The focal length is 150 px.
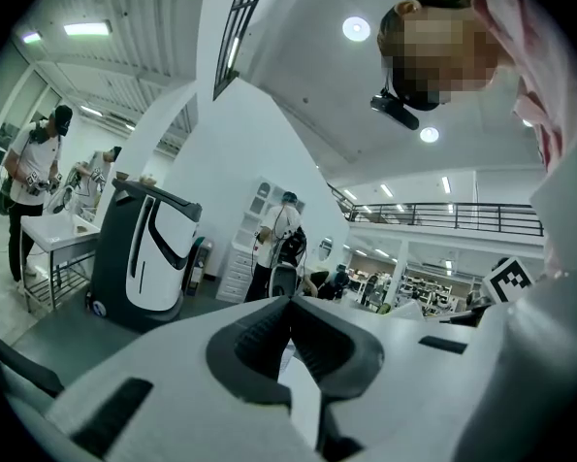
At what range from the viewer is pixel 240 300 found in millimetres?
1862

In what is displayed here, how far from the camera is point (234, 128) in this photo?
6.784 feet

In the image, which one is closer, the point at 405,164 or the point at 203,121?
the point at 203,121

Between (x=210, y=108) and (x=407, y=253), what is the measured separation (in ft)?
19.145

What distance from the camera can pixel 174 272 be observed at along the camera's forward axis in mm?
868

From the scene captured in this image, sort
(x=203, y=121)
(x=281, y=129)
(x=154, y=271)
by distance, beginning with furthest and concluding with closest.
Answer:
(x=281, y=129), (x=203, y=121), (x=154, y=271)

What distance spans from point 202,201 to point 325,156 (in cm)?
654.1

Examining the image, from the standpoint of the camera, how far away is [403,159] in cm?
451.2

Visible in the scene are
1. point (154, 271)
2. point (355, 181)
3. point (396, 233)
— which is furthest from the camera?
point (355, 181)

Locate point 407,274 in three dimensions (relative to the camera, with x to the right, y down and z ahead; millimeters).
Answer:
(3660, 1363, 3705)

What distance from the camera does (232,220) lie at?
7.296 ft

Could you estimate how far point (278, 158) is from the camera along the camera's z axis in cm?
249.5

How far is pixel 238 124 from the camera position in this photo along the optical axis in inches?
82.19

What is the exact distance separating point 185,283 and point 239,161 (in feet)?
6.347

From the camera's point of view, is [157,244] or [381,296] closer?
[157,244]

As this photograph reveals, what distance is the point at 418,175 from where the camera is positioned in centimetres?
437.9

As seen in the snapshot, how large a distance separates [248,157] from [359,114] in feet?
14.625

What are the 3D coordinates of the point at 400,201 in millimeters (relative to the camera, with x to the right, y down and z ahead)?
(6015, -1532, 6611)

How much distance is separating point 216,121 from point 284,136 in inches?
49.94

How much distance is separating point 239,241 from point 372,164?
648.7 cm

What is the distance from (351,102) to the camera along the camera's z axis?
358.0cm

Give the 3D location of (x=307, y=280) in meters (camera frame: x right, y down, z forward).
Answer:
(0.268, 0.680, 1.970)

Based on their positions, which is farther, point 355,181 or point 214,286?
point 355,181
